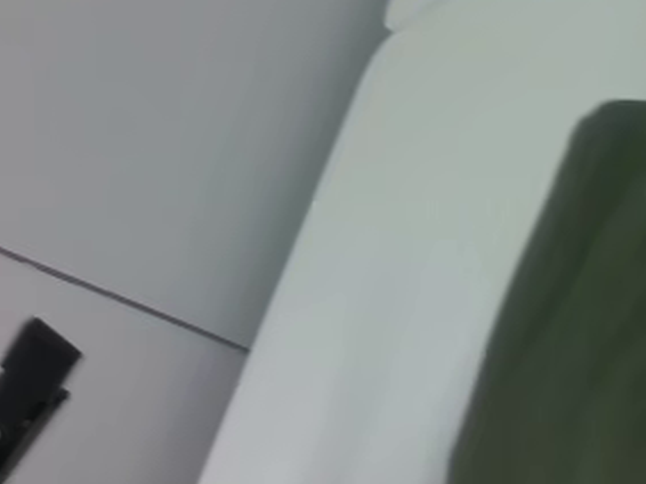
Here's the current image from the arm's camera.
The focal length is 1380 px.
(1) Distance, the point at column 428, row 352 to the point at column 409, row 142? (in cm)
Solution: They're about 17.8cm apart.
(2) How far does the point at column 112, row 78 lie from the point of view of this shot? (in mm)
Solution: Somewhere near 880mm.
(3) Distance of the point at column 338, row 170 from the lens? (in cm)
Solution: 83.6cm or so.
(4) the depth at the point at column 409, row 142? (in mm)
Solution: 737mm.
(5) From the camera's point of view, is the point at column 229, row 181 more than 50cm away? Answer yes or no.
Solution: Yes.
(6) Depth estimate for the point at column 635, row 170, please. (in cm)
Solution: Its depth is about 45.8cm.
